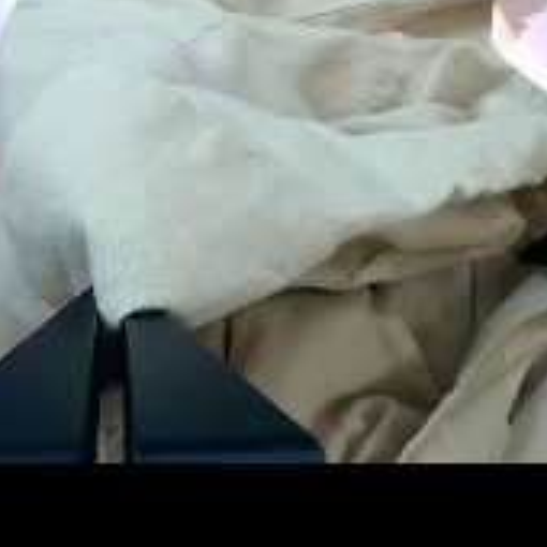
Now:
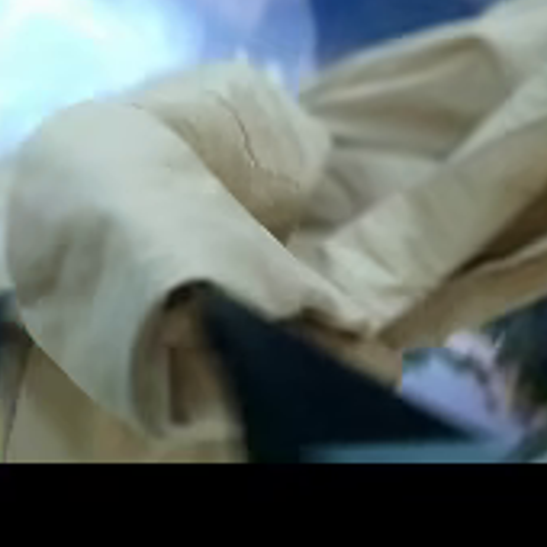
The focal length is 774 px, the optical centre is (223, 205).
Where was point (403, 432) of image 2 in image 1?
on the gripper
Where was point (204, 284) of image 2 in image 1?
moved
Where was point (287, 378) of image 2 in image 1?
on the gripper
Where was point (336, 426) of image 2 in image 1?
on the gripper
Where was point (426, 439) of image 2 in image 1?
on the gripper
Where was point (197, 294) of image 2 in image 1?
moved
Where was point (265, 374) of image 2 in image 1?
on the gripper
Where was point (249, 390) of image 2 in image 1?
on the gripper
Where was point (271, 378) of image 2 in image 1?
on the gripper
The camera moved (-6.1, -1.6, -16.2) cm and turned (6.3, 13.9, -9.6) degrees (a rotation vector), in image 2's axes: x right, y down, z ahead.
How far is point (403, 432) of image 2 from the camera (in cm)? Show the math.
Same point in image 1: it moves with the camera, so can't triangulate
Depth by eye ≈ 10.0 cm
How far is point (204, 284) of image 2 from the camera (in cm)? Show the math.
Same point in image 1: it moved, so can't triangulate
Depth by eye ≈ 14.9 cm
